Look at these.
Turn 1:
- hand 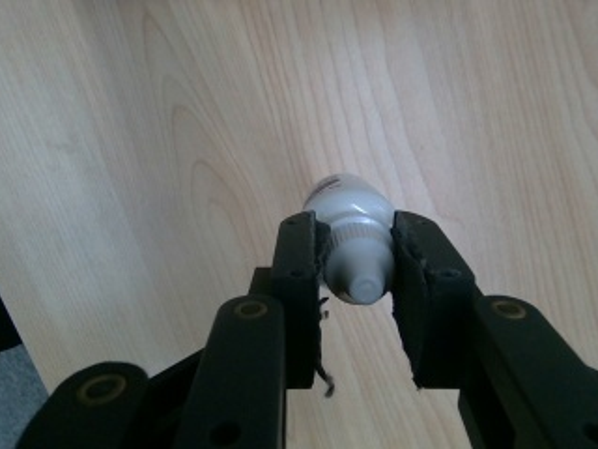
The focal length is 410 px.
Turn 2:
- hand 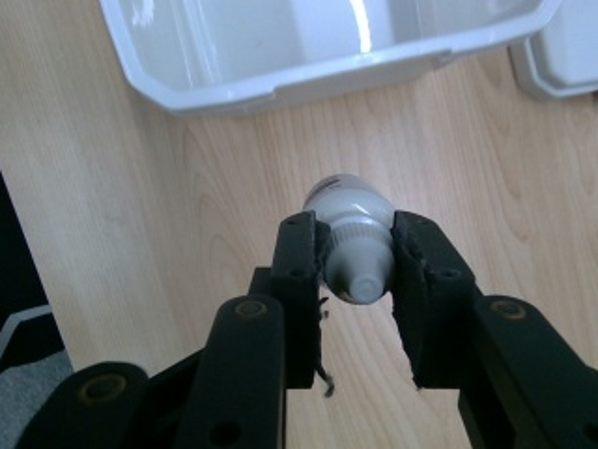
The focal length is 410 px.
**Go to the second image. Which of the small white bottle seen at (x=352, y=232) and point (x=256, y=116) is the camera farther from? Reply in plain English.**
Point (x=256, y=116) is the farther one.

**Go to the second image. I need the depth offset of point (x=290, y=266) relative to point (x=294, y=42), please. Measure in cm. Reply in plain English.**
-19.1 centimetres, approximately.

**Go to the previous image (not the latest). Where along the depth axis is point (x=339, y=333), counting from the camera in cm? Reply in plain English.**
Around 23.3 centimetres.

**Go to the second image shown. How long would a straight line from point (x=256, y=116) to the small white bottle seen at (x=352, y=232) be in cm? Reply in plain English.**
The distance is about 19.9 centimetres.

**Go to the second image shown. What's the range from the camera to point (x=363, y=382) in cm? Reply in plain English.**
I'd estimate 30.8 centimetres.

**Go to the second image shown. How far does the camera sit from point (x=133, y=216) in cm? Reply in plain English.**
28.6 centimetres or so.

